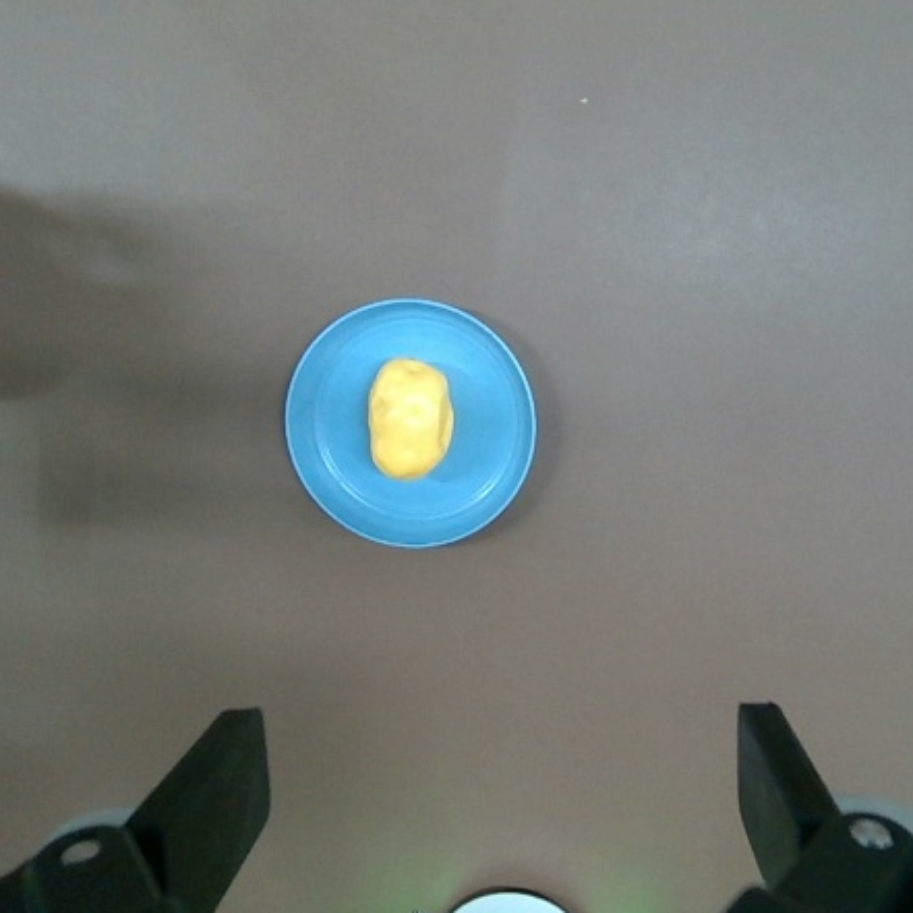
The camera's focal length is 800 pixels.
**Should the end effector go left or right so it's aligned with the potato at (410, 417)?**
Left, that's it.

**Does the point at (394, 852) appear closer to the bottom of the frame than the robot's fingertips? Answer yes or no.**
Yes.

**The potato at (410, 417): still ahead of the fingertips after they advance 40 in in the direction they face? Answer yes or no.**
no

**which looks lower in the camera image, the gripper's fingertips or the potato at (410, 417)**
The gripper's fingertips are lower in the camera image.

